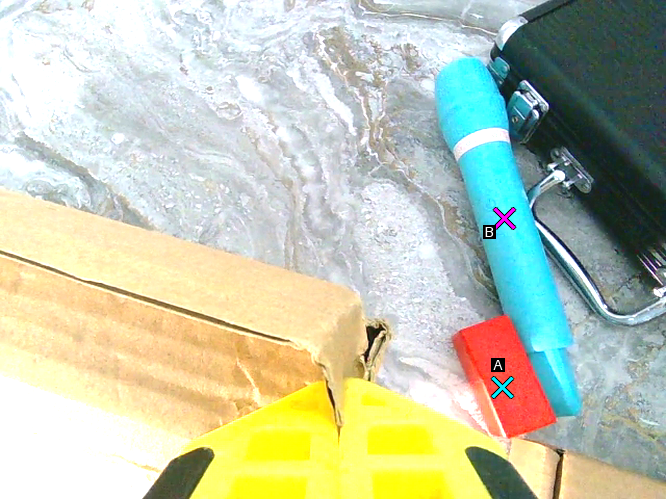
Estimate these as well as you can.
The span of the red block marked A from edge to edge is 0.038 metres.
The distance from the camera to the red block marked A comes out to 0.217 metres.
